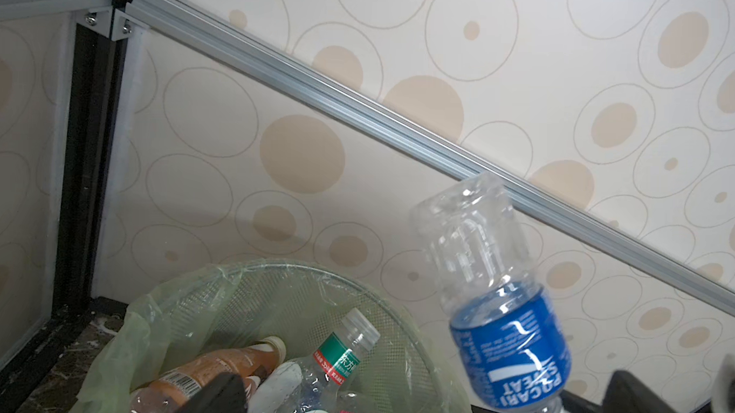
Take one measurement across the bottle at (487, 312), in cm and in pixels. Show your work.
Real size ≈ 5.8 cm
Endpoints: (450, 327), (543, 290)
Size in pixels = sqrt((543 - 450)^2 + (327 - 290)^2) = 100 px
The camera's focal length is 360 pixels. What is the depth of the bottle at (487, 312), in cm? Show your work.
Distance from the camera = focal length * real size / size in pixels = 360 * 5.8 / 100 = 20.9 cm
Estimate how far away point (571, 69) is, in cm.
43.1
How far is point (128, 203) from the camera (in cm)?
47.4
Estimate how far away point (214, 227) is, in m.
0.505
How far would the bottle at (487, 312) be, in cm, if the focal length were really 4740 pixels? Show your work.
Distance from the camera = focal length * real size / size in pixels = 4740 * 5.8 / 100 = 274.9 cm
